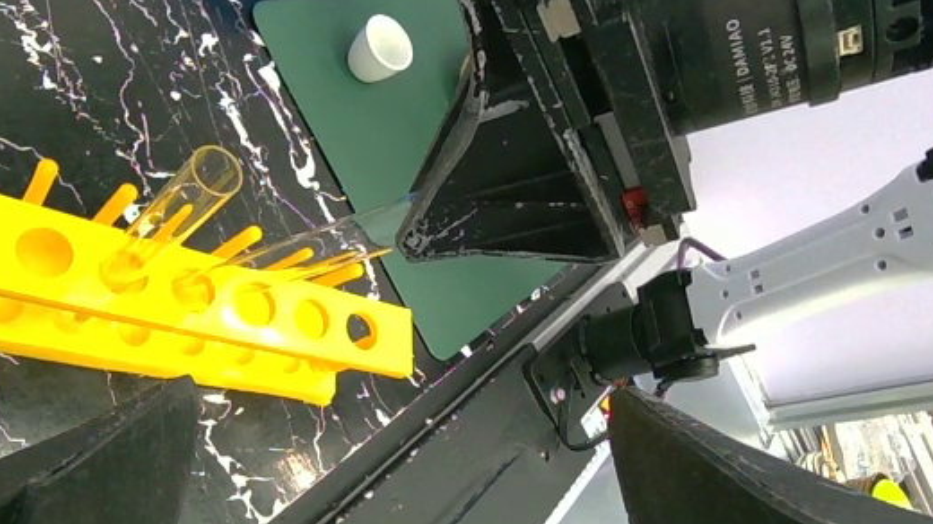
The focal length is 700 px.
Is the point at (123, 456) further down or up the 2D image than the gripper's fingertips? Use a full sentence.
The point at (123, 456) is further down in the 2D image.
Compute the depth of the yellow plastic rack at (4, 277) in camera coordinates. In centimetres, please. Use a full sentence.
Seen from the camera, the yellow plastic rack at (4, 277) lies at a depth of 26.6 cm.
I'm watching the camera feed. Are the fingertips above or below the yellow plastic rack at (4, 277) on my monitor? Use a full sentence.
The fingertips appear below the yellow plastic rack at (4, 277) in the picture.
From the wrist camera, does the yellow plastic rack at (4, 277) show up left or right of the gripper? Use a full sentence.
In this image, the yellow plastic rack at (4, 277) sits on the gripper's left.
